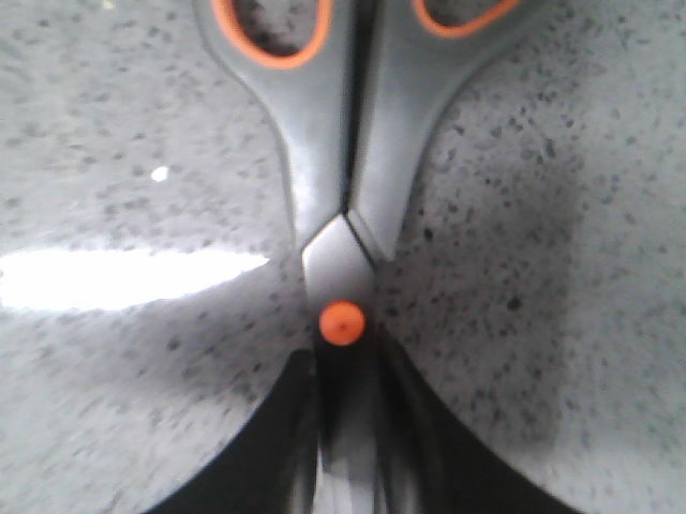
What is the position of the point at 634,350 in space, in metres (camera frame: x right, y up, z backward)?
(0.073, -0.026, -0.132)

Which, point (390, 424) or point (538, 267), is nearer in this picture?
point (390, 424)

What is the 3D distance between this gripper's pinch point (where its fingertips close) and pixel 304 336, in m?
0.02

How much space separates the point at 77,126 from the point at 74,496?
93mm

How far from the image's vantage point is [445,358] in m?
0.13

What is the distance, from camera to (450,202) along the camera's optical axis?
0.12 metres

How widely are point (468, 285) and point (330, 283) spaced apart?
3.7cm

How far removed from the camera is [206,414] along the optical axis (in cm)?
13.3

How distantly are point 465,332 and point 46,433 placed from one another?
0.11m

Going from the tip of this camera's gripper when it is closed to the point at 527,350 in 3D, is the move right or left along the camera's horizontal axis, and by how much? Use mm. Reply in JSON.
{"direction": "right", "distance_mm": 44}

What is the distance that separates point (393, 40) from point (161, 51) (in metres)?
0.05

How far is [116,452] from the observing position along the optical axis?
0.441ft

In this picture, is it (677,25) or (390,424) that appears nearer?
(390,424)

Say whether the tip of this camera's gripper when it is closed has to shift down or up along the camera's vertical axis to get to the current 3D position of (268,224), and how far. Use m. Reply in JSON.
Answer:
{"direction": "up", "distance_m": 0.037}

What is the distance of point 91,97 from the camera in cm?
11.8

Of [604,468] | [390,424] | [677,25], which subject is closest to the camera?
[390,424]

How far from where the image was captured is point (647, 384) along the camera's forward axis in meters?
0.13

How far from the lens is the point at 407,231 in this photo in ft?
0.41

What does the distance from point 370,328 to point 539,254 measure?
47 millimetres

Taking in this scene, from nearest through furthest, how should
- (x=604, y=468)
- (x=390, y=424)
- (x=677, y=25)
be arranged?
(x=390, y=424) < (x=677, y=25) < (x=604, y=468)

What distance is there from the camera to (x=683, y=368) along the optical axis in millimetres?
133

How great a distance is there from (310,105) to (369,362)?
0.05 meters

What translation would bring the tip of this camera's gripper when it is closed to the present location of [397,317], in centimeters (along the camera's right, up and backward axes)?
(1.1, 1.4, -1.3)

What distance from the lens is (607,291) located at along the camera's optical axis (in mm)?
129

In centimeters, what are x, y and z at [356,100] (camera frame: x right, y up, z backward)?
(0.3, 2.9, -10.7)

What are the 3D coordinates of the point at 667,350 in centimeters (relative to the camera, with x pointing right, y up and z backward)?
(8.2, -2.6, -13.2)

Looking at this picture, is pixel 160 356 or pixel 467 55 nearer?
pixel 467 55
